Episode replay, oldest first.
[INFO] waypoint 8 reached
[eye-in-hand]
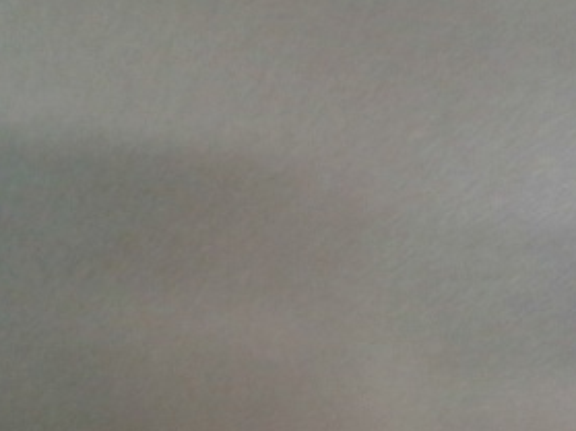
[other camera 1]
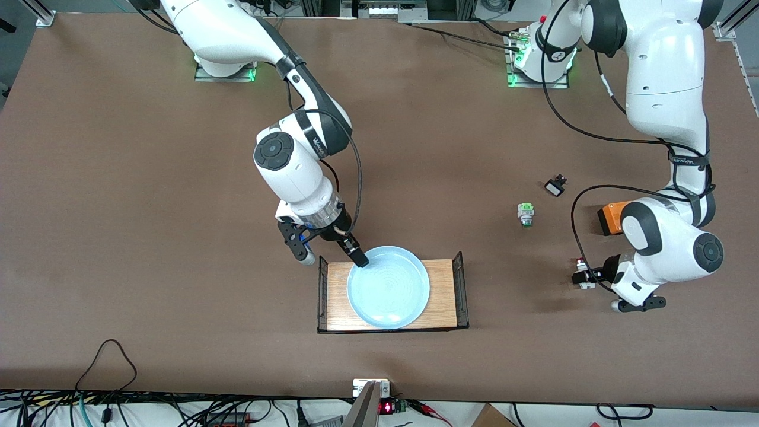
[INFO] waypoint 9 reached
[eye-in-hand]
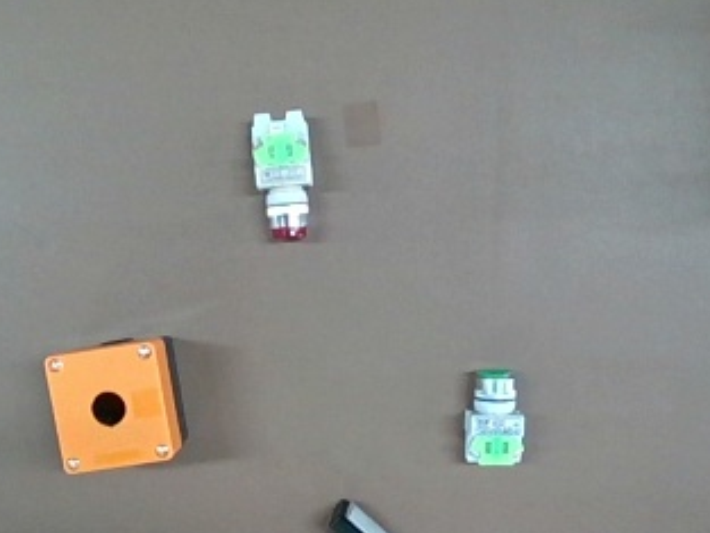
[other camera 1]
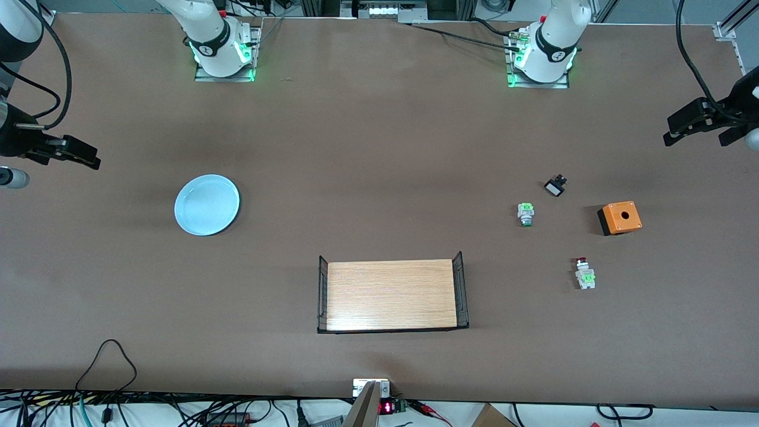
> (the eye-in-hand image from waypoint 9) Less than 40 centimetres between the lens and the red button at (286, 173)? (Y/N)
N
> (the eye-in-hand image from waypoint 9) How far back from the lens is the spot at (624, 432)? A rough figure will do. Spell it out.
sixty-two centimetres
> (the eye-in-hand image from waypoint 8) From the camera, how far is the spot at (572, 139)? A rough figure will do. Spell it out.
sixteen centimetres
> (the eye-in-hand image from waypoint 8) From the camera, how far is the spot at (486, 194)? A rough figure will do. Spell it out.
sixteen centimetres
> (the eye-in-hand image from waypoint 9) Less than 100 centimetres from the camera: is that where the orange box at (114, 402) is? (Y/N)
Y
